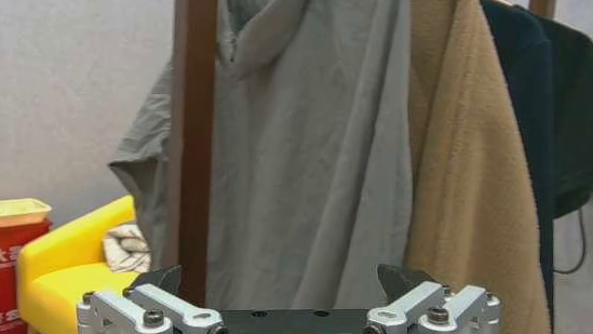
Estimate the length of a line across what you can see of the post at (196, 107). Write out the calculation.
Real size ≈ 4.3 cm
Edge pixels: (171, 106), (211, 108)
Size in the image = √((211 - 171)² + (108 - 106)²) = 40 px
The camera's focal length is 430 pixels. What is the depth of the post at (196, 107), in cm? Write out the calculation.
Distance from the camera = focal length × real size / size in the image = 430 × 4.3 / 40 = 46.2 cm
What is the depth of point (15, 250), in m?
1.693
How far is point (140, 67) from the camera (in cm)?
227.3
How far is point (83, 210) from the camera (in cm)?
211.1
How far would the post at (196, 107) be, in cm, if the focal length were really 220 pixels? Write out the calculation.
Distance from the camera = focal length × real size / size in the image = 220 × 4.3 / 40 = 23.6 cm
